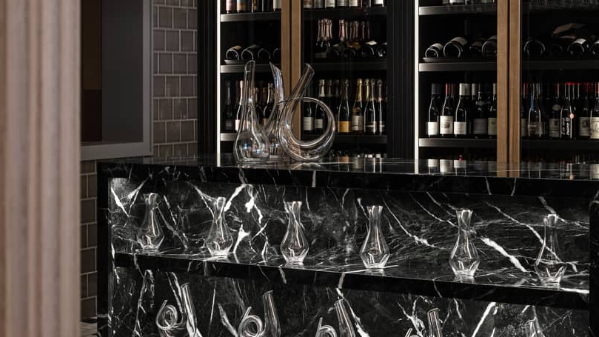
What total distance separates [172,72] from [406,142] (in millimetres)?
1769

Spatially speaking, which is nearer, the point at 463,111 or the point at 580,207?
the point at 580,207

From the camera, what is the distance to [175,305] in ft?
16.9

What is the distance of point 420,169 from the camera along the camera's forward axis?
445 cm

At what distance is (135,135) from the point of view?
709 cm

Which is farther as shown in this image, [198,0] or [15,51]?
[198,0]

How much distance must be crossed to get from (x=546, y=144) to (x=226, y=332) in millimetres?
2329

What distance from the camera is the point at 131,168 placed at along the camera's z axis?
507cm

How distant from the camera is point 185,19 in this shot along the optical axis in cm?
737

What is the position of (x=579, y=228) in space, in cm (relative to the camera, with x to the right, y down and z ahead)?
(113, 24, 417)

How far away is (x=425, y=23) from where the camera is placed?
658 cm

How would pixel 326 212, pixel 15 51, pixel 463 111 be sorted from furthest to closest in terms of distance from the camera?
pixel 463 111 > pixel 326 212 > pixel 15 51

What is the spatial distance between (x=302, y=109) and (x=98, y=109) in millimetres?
1380

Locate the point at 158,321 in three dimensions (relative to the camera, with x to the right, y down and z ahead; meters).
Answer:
(-0.69, 0.74, 5.14)

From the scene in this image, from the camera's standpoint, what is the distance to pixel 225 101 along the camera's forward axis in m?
7.44

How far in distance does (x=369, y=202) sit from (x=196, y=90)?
321cm

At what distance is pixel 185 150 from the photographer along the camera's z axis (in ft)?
24.6

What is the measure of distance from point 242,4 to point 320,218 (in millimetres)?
2881

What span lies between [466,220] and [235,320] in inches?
53.0

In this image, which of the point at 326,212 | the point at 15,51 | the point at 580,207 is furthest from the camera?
the point at 326,212

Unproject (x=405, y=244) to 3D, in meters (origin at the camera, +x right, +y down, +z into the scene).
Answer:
(0.46, 0.33, 4.56)

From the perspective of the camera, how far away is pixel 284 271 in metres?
4.57

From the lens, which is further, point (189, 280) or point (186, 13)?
point (186, 13)
